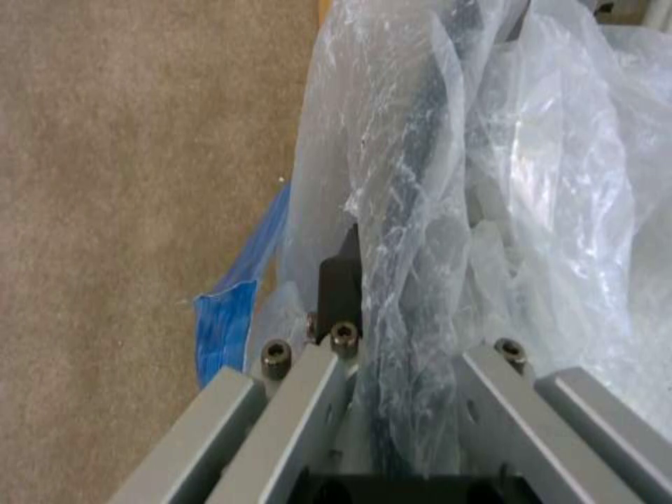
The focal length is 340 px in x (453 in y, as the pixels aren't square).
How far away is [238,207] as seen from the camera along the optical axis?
47.0 cm

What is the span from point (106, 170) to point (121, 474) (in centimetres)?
29.0

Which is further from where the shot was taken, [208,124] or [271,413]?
[208,124]

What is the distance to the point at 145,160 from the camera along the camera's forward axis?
0.469 metres

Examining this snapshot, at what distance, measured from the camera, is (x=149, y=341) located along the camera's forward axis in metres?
0.407

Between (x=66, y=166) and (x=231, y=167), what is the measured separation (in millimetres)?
215

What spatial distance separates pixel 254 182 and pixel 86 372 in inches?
10.50

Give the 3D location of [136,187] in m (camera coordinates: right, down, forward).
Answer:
(-0.267, -0.068, 0.457)

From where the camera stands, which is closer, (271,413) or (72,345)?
(271,413)

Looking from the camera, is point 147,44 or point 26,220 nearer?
point 26,220

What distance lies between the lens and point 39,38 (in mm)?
496

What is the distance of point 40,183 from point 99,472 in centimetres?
29.0

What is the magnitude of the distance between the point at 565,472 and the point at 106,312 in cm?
47.4

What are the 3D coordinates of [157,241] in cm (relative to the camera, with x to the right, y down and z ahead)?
(-22.9, -1.2, 44.0)

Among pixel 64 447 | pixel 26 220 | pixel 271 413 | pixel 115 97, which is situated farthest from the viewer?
pixel 115 97

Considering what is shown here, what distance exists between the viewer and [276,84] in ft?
1.754

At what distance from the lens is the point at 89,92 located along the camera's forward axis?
1.604ft

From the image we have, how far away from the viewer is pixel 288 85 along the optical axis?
54.3 cm

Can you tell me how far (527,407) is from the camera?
0.242 ft

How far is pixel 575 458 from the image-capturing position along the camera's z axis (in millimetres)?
63

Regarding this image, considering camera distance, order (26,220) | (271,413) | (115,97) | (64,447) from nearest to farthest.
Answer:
(271,413)
(64,447)
(26,220)
(115,97)

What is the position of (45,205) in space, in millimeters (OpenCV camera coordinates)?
(-374, -48, 438)

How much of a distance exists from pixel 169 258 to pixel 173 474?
1.364 ft
